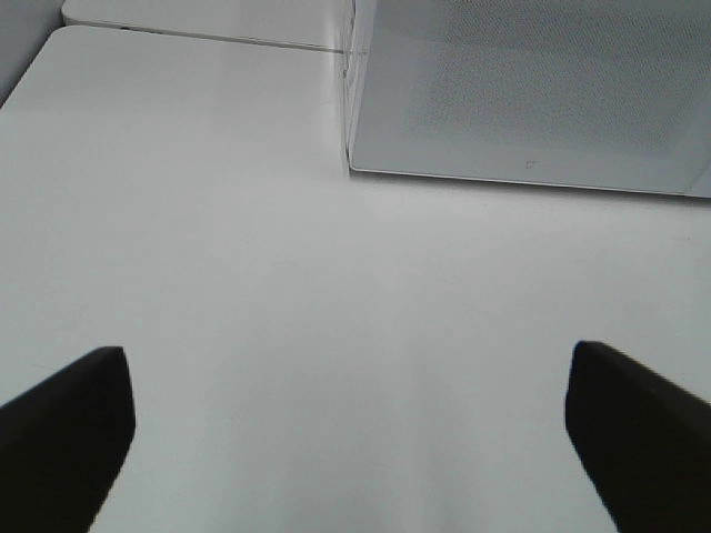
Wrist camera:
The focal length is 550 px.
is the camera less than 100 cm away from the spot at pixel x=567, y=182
Yes.

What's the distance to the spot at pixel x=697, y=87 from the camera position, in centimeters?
46.6 cm or so.

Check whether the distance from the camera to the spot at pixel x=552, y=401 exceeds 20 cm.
Yes.

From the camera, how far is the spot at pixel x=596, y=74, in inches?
Roughly 17.8 in from the viewpoint.

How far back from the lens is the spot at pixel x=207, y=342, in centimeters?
40.8 cm or so.

